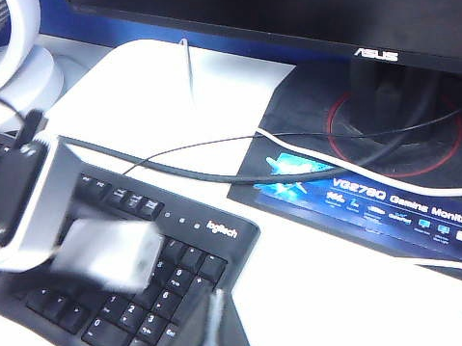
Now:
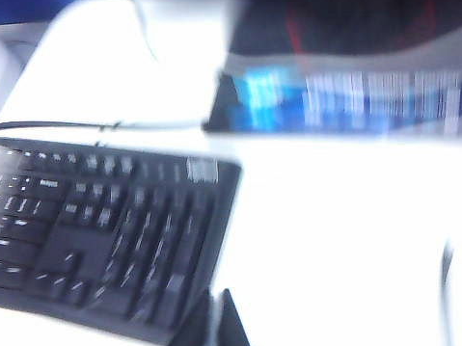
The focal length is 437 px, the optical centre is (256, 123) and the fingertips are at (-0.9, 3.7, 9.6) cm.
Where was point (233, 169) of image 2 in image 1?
[251, 228]
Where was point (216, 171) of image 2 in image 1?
[235, 227]
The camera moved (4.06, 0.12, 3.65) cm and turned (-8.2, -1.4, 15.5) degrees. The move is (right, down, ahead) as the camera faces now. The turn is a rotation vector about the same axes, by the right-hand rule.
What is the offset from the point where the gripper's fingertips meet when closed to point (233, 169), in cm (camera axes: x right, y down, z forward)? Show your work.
Match in image 1: (251, 228)
Lens distortion: small
Without the rotation = (251, 228) rotated by (8.2, 1.4, -15.5) degrees = (281, 161)
Parallax in x = 281 - 233 = 48 px
Pixels from centre = 281 - 256 = 25 px
Depth = (focal length × move right - pixels from centre × move ahead) / parallax = (437 × 4.06 - 25 × 3.65) / 48 = (1774.22 - 91.25) / 48 = 1682.97 / 48 = 35.1 cm
Right of the camera = (x - centre x) × depth / focal length = (233 - 256) × 35.1 / 437 = -1.8 cm
Down from the camera = (y - centre y) × depth / focal length = (169 - 123) × 35.1 / 437 = 3.7 cm
Offset = (right, down, depth) - fingertips = (-1.8, 3.7, 35.1) - (-0.9, 3.7, 9.6) = (-0.9, 0.0, 25.5) cm
Would the fingertips close on that exact spot? no
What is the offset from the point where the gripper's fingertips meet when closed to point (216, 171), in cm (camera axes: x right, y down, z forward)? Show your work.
Match in image 1: (235, 227)
Lens distortion: small
Without the rotation = (235, 227) rotated by (8.2, 1.4, -15.5) degrees = (266, 164)
Parallax in x = 266 - 216 = 50 px
Pixels from centre = 266 - 256 = 10 px
Depth = (focal length × move right - pixels from centre × move ahead) / parallax = (437 × 4.06 - 10 × 3.65) / 50 = (1774.22 - 36.5) / 50 = 1737.72 / 50 = 34.8 cm
Right of the camera = (x - centre x) × depth / focal length = (216 - 256) × 34.8 / 437 = -3.2 cm
Down from the camera = (y - centre y) × depth / focal length = (171 - 123) × 34.8 / 437 = 3.8 cm
Offset = (right, down, depth) - fingertips = (-3.2, 3.8, 34.8) - (-0.9, 3.7, 9.6) = (-2.3, 0.1, 25.2) cm
Would the fingertips close on that exact spot? no
